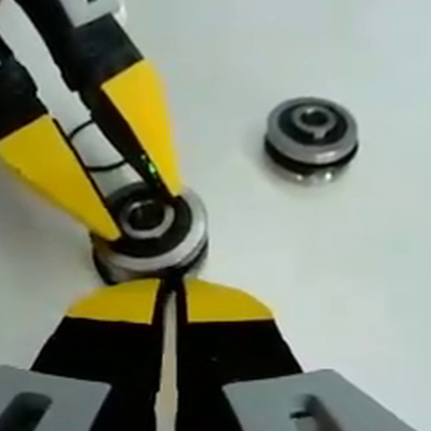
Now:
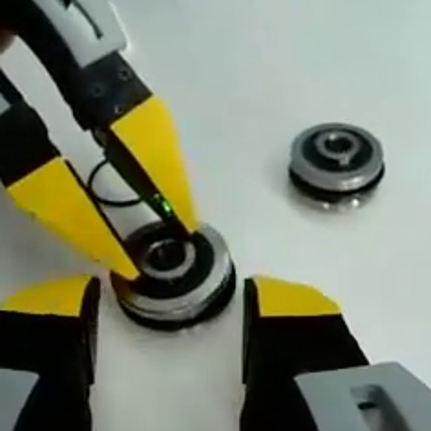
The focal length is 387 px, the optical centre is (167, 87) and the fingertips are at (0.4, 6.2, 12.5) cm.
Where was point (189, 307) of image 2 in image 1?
[164, 268]
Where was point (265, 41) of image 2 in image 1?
[246, 12]
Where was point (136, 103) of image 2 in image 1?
[127, 65]
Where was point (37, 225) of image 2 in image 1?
[22, 182]
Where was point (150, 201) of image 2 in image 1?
[135, 163]
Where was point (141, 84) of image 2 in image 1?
[133, 47]
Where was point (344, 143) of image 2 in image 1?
[320, 117]
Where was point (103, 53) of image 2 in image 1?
[97, 15]
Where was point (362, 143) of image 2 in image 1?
[337, 118]
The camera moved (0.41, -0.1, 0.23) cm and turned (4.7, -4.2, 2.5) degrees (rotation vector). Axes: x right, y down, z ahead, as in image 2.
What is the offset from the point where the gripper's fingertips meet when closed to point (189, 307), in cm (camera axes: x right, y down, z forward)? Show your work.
Same point in image 1: (164, 268)
Lens distortion: too large to triangulate
Depth: about 10.7 cm
Right of the camera: about 0.7 cm
Down from the camera: about 6.9 cm
Offset = (right, down, depth) - fingertips = (0.7, 6.9, 10.7) - (0.4, 6.2, 12.5) = (0.3, 0.7, -1.8) cm
If I closed now, would that point be between the fingertips? yes
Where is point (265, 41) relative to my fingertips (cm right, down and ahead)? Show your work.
Same point in image 1: (246, 12)
Lens distortion: small
With the camera's turn undone = (246, 12) rotated by (-4.7, 4.2, -2.5) degrees = (272, 39)
Shift in x = 272 - 265 = 7 px, too small to triangulate
Depth: about 32.0 cm
Right of the camera: about 8.3 cm
Down from the camera: about -4.0 cm
Offset = (right, down, depth) - fingertips = (8.3, -4.0, 32.0) - (0.4, 6.2, 12.5) = (7.9, -10.2, 19.5) cm
If I closed now, would that point be between the fingertips? no
